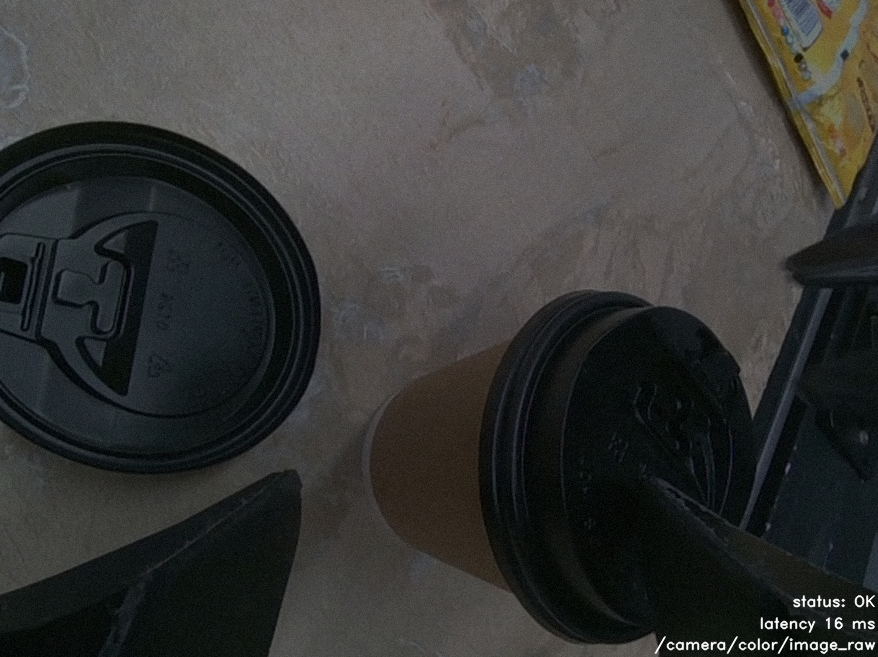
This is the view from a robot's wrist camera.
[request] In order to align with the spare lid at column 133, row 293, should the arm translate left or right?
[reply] Left.
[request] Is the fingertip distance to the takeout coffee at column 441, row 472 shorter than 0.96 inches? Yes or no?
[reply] Yes.
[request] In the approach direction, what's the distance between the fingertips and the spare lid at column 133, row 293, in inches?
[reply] 2.1 inches.
